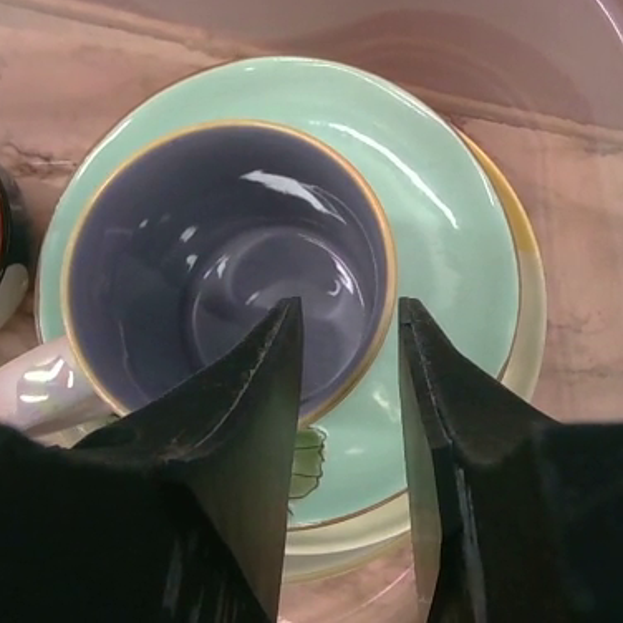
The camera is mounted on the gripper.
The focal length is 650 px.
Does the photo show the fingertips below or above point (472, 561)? Above
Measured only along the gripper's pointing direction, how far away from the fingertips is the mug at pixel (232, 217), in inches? Around 1.8 in
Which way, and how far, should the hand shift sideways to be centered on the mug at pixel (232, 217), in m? Left: 0.036 m
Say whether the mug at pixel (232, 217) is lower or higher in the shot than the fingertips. Higher
